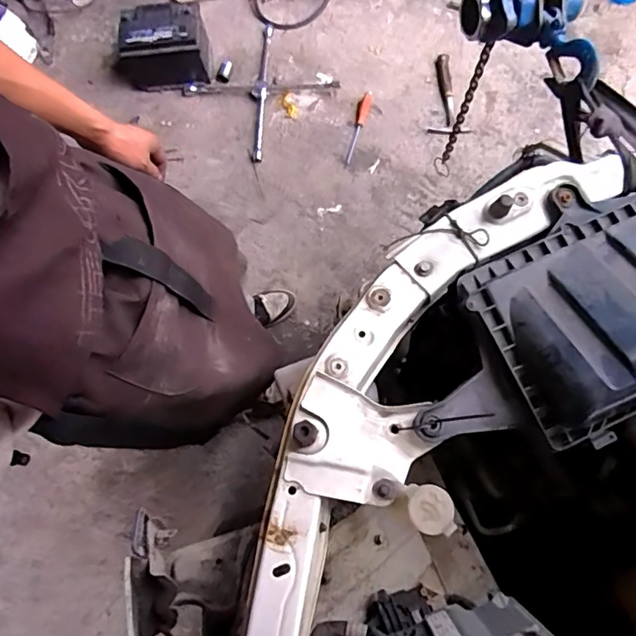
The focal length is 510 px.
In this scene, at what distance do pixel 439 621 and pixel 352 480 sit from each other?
0.180 m

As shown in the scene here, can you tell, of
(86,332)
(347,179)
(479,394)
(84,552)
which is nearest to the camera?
(86,332)

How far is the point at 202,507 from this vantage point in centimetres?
134.2

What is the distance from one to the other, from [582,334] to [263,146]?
1.306 meters

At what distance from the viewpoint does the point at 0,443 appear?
0.362 metres

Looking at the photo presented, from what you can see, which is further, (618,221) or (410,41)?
(410,41)

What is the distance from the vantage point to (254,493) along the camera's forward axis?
4.396 feet

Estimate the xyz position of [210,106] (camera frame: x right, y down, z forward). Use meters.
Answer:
(-0.351, -0.692, 1.641)

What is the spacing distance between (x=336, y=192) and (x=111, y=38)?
38.40 inches

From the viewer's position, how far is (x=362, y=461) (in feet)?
1.633

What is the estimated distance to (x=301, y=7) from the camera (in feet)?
5.645

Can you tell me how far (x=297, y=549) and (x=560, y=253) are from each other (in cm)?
40.6

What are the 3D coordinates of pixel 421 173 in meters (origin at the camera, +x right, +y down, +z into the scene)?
(0.319, -0.448, 1.560)

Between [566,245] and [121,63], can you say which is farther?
[121,63]

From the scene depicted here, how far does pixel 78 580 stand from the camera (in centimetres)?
128.9

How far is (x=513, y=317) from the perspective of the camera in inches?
21.09

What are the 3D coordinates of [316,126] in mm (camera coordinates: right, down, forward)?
(-6, -615, 1613)

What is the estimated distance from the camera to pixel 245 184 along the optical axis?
1.562 m

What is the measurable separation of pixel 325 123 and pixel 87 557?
4.582ft

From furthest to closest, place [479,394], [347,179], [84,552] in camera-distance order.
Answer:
[347,179], [84,552], [479,394]

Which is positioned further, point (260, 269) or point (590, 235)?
point (260, 269)

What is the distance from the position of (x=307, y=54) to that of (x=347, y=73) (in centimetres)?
15.7

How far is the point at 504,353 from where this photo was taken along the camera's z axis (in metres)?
0.533
